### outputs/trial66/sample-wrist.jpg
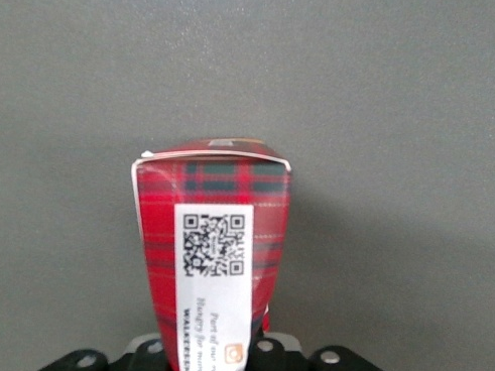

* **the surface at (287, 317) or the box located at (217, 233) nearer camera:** the box located at (217, 233)
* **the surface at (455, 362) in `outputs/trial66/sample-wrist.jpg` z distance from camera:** 214 mm
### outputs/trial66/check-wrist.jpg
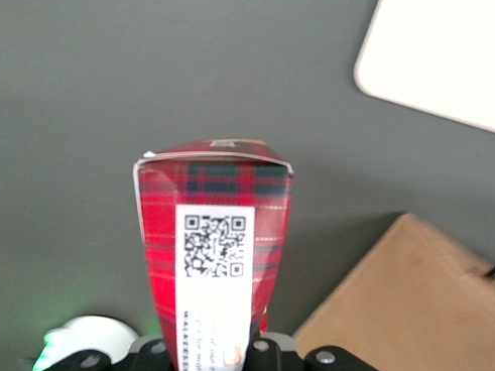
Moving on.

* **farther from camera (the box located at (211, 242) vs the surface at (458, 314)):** the surface at (458, 314)
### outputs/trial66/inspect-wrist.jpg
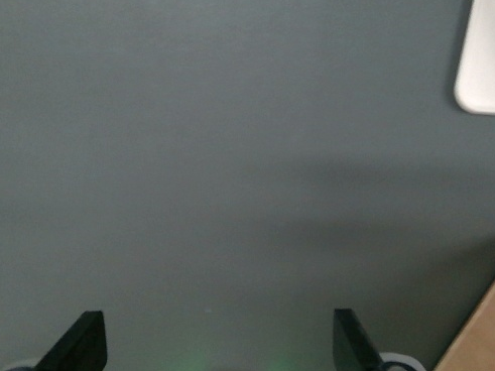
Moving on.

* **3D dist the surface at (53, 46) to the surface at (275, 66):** 307 mm
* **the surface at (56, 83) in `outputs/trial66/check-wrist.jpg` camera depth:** 549 mm
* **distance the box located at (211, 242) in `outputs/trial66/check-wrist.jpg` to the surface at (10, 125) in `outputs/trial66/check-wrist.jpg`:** 598 mm
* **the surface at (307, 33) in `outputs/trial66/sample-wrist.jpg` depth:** 187 mm
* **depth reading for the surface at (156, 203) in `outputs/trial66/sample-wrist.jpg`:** 93 mm
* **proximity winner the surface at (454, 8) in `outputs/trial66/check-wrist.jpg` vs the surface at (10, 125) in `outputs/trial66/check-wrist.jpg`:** the surface at (454, 8) in `outputs/trial66/check-wrist.jpg`
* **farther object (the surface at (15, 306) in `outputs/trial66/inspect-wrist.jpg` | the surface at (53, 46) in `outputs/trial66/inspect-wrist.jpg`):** the surface at (15, 306) in `outputs/trial66/inspect-wrist.jpg`
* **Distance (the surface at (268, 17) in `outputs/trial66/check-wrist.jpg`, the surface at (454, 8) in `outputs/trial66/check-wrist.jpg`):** 234 mm
